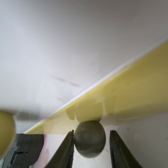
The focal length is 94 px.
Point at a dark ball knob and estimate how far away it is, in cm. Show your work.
Pixel: (89, 138)
Opposite edges: (74, 139), (105, 139)
Apparent size = 105 - 74 = 31 px
Actual size: about 2.7 cm
Distance from the camera = focal length * actual size / apparent size = 94 * 2.7 / 31 = 8.2 cm
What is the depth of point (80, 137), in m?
0.08
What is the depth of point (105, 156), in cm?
10.9
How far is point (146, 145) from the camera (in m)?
0.08
